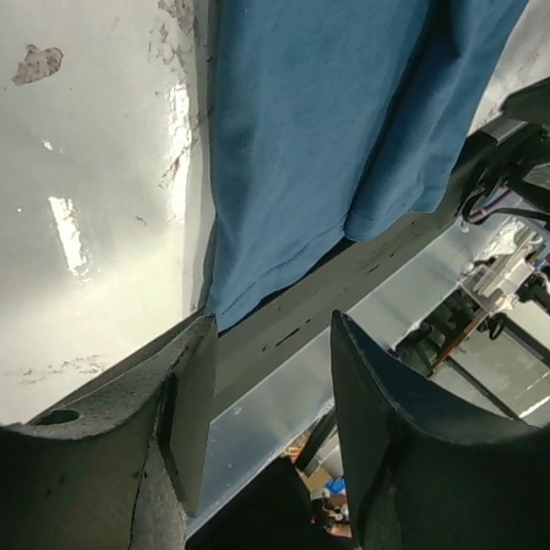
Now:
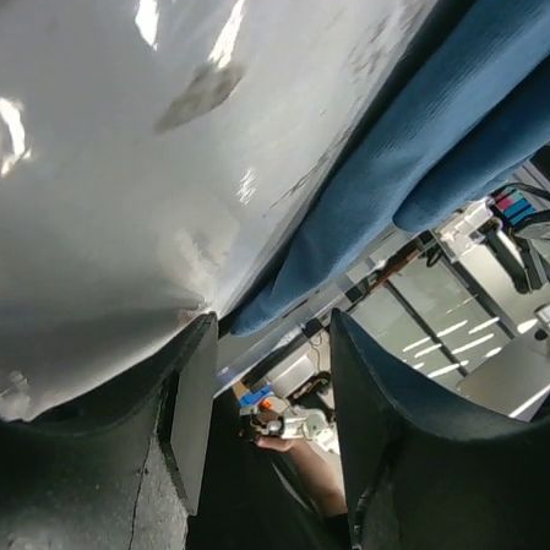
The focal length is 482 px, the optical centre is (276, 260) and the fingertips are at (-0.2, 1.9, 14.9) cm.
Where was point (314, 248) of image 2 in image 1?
[224, 224]
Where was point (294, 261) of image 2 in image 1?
[222, 242]
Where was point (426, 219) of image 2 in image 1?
[369, 225]
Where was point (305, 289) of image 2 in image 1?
[238, 267]
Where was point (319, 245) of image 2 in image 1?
[226, 221]
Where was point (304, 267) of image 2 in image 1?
[228, 244]
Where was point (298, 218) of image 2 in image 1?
[207, 198]
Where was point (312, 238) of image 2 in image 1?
[223, 215]
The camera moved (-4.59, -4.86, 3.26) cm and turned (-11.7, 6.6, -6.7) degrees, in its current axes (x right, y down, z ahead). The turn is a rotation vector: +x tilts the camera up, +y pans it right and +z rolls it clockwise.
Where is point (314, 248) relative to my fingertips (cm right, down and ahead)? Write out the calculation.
In image 1: (224, 224)
Lens distortion: small
Without the rotation = (224, 224) rotated by (11.7, -6.6, 6.7) degrees = (174, 111)
Disparity in x = 174 − 314 = -140 px
Pixels from centre = 174 − 276 = -102 px
Depth = (focal length × move right − pixels from centre × move ahead) ÷ disparity = (482 × (-4.59) − (-102) × 3.26) ÷ (-140) = (-2212.38 − (-332.52)) ÷ (-140) = -1879.86 ÷ (-140) = 13.4 cm
Right of the camera = (x − centre x) × depth ÷ focal length = (314 − 276) × 13.4 ÷ 482 = 1.1 cm
Down from the camera = (y − centre y) × depth ÷ focal length = (248 − 260) × 13.4 ÷ 482 = -0.3 cm
Offset = (right, down, depth) − fingertips = (1.1, -0.3, 13.4) − (-0.2, 1.9, 14.9) = (1.3, -2.2, -1.5) cm
Between the fingers? no
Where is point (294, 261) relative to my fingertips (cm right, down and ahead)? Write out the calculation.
In image 1: (222, 242)
Lens distortion: small
Without the rotation = (222, 242) rotated by (11.7, -6.6, 6.7) degrees = (171, 130)
Disparity in y = 130 − 261 = -131 px
Pixels from centre = 130 − 260 = -130 px
Depth = (focal length × move down − pixels from centre × move ahead) ÷ disparity = (482 × (-4.86) − (-130) × 3.26) ÷ (-131) = (-2342.52 − (-423.8)) ÷ (-131) = -1918.72 ÷ (-131) = 14.6 cm
Right of the camera = (x − centre x) × depth ÷ focal length = (294 − 276) × 14.6 ÷ 482 = 0.5 cm
Down from the camera = (y − centre y) × depth ÷ focal length = (261 − 260) × 14.6 ÷ 482 = 0.0 cm
Offset = (right, down, depth) − fingertips = (0.5, 0.0, 14.6) − (-0.2, 1.9, 14.9) = (0.7, -1.9, -0.3) cm
Between the fingers? maybe
